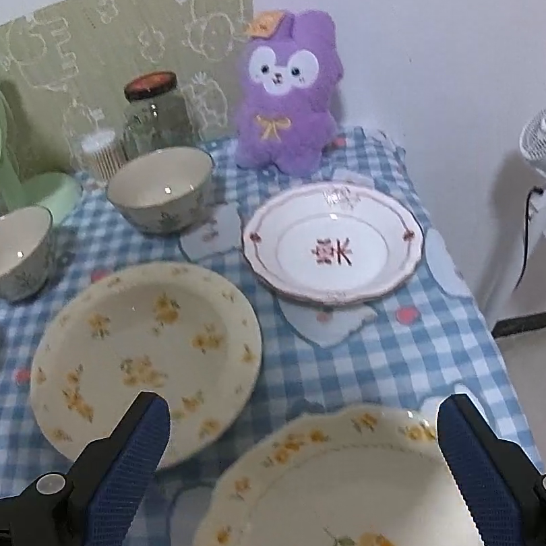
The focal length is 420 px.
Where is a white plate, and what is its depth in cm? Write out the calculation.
Location: (333, 245)
Opposite edges: (243, 231), (420, 256)
Apparent size = √((420 − 243)² + (256 − 231)²) = 179 px
Real size ≈ 17.6 cm
Depth = focal length × real size / apparent size = 420 × 17.6 / 179 = 41.3 cm
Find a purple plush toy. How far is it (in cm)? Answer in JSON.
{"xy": [292, 71], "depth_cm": 46.3}
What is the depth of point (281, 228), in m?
0.442
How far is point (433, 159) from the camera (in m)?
0.693
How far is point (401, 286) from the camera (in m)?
0.398
